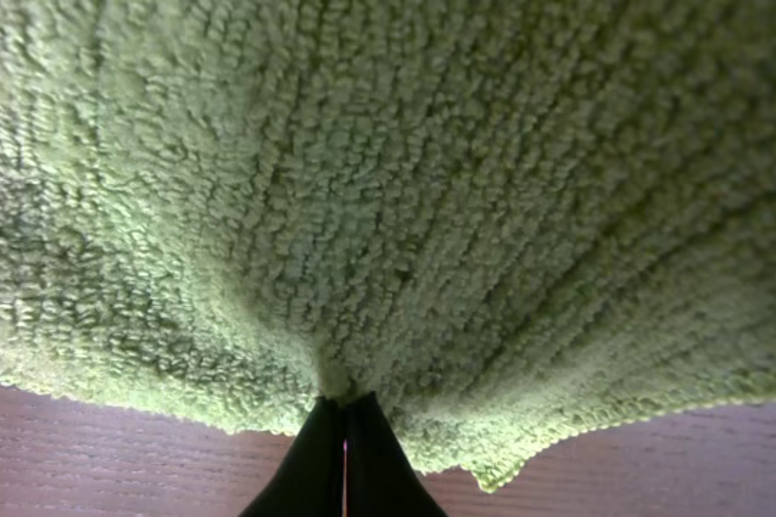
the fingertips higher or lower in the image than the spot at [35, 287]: Lower
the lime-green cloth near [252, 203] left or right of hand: Left
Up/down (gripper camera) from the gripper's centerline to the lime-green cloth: Up
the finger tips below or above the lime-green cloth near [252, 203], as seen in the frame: Below
